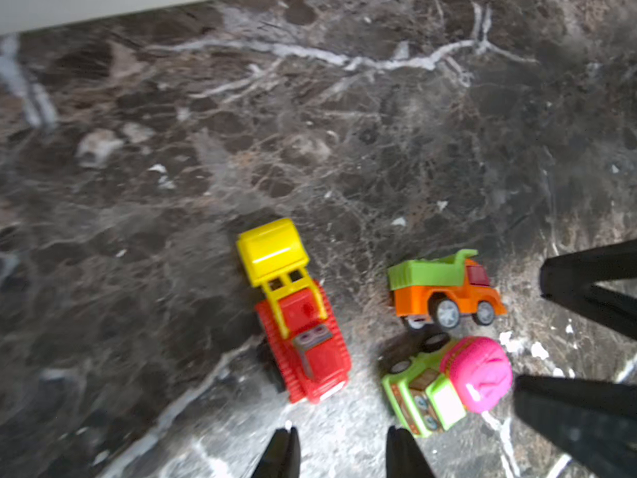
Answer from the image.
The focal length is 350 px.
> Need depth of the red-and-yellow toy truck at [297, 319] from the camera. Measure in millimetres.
135 mm
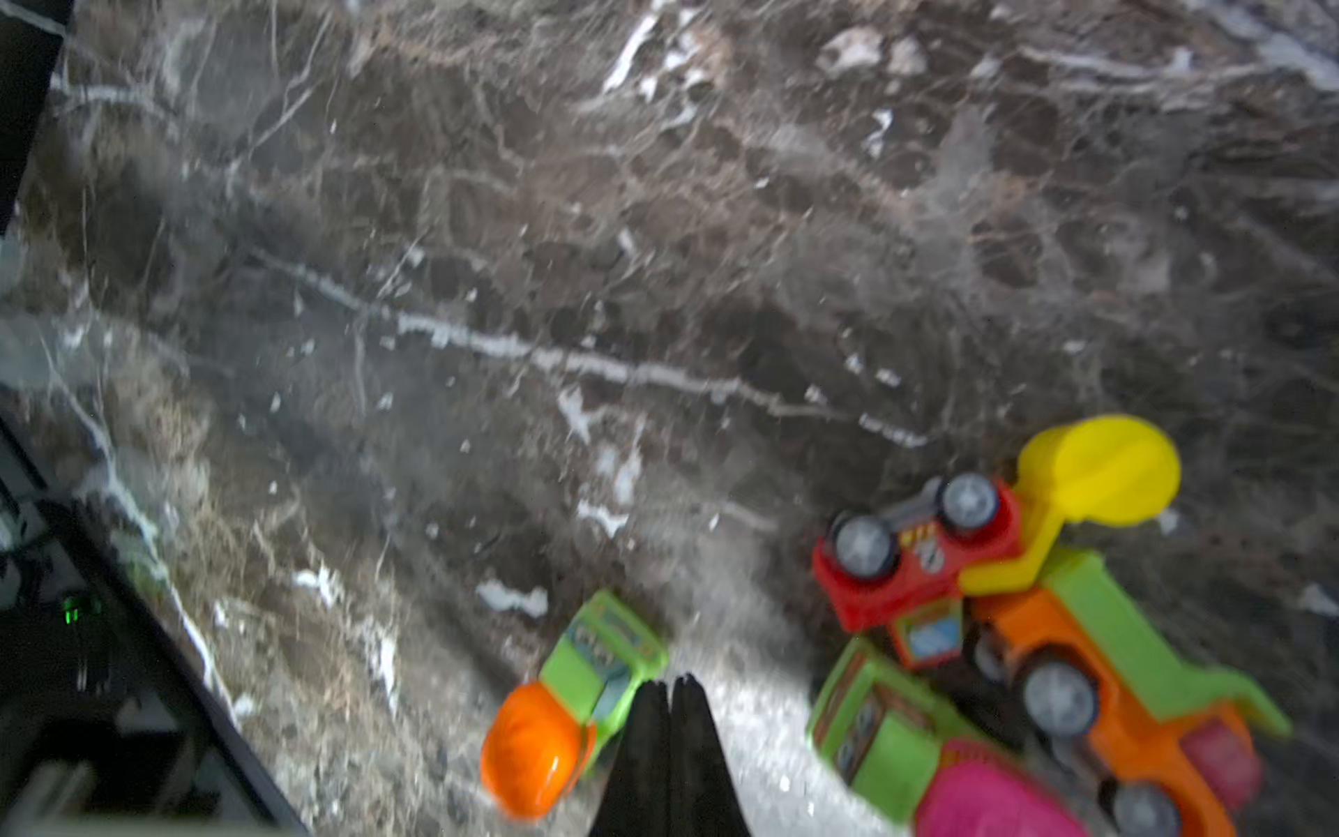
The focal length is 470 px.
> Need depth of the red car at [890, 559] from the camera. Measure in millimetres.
99 mm
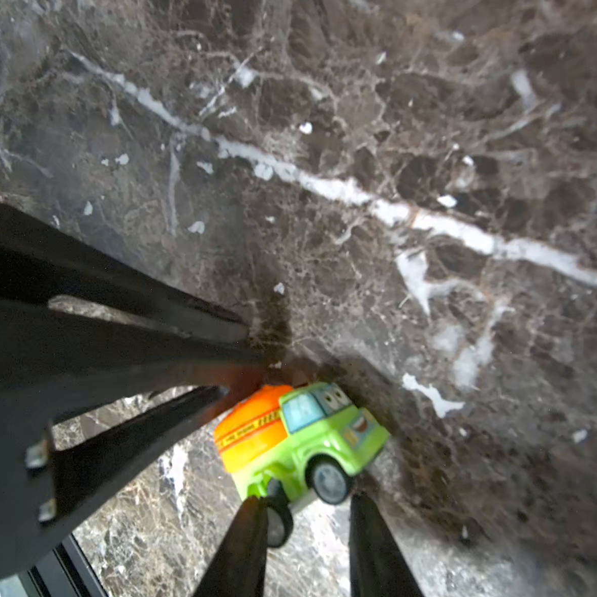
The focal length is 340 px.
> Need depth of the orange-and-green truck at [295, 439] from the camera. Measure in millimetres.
97 mm
